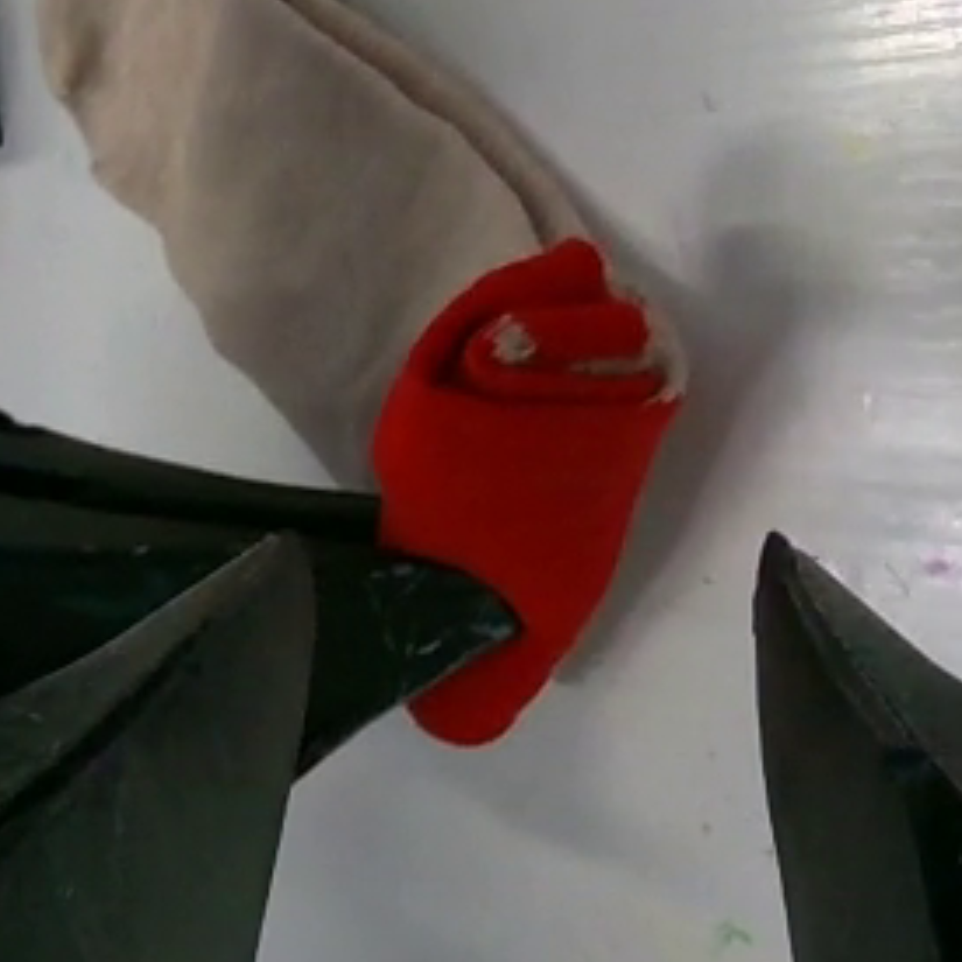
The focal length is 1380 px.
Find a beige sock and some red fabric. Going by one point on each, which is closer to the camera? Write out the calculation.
Beige sock: pixel (327, 187), depth ≈ 23.9 cm
Red fabric: pixel (515, 467), depth ≈ 18.3 cm
Comparison: 18.3 < 23.9
Closer: red fabric
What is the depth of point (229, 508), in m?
0.205
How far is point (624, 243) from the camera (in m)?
0.202
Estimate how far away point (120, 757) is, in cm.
8.9
